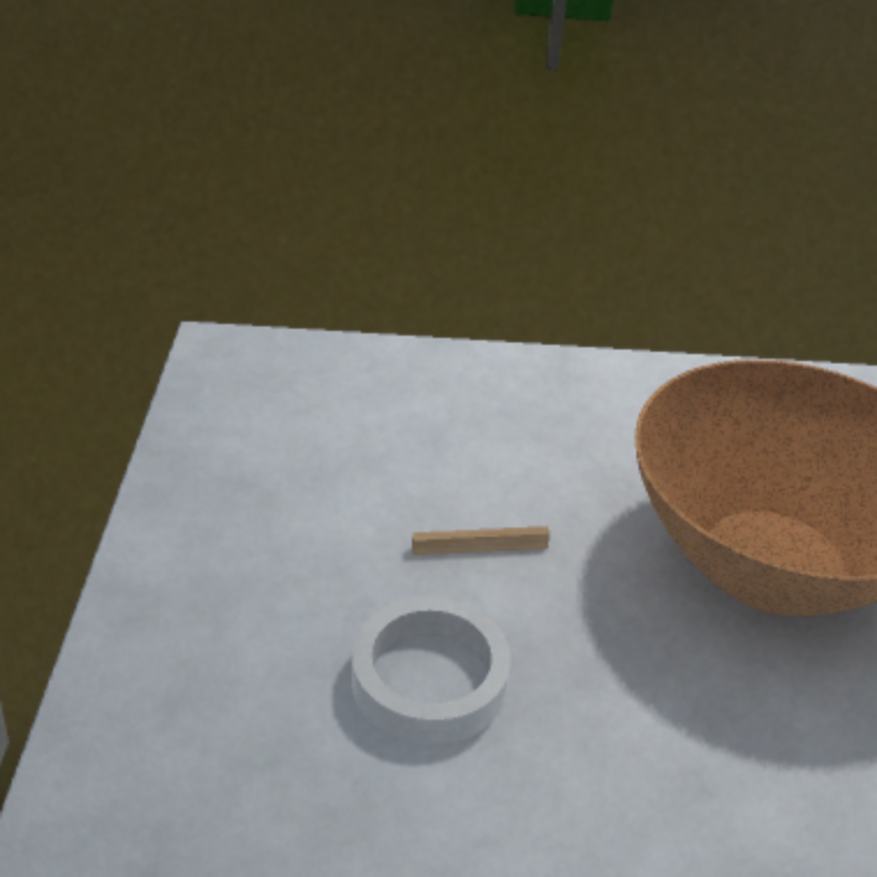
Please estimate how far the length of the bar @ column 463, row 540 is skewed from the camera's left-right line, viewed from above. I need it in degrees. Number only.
7
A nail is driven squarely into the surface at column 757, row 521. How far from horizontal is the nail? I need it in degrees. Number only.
88
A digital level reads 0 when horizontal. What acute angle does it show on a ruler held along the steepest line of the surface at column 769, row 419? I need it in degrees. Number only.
58
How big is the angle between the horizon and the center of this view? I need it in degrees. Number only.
39
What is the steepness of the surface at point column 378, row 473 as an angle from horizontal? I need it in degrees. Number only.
0
